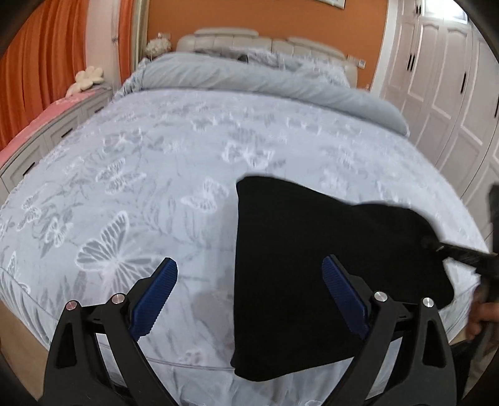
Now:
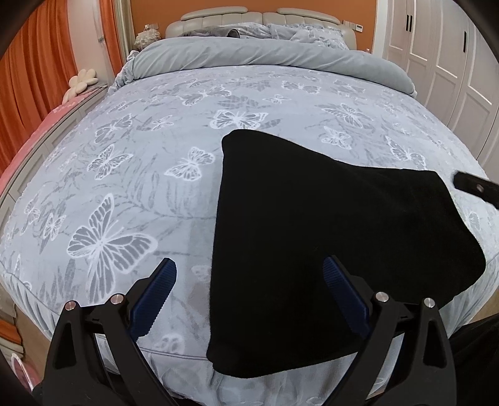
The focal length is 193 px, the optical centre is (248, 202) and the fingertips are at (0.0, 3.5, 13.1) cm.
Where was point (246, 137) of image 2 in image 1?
[259, 184]
